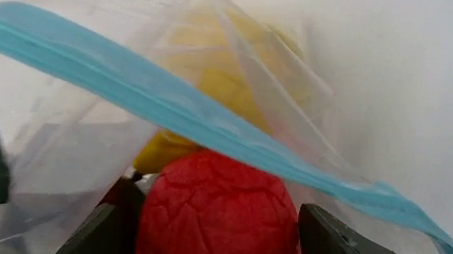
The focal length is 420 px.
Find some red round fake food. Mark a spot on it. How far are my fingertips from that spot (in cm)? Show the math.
Where the fingertips would meet: at (208, 214), depth ≈ 14.9 cm
Red round fake food: at (217, 244), depth ≈ 12.6 cm
Ahead = object depth - fingertip depth = 12.6 - 14.9 = -2.3 cm
Right of the fingertips ≈ 0.3 cm
Down from the fingertips ≈ 0.6 cm
Straight-line distance = sqrt(ahead^2 + right^2 + down^2) = sqrt((-2.3)^2 + 0.3^2 + 0.6^2) = 2.4 cm
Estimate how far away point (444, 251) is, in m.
0.166
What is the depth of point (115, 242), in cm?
14.2
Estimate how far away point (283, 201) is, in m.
0.138
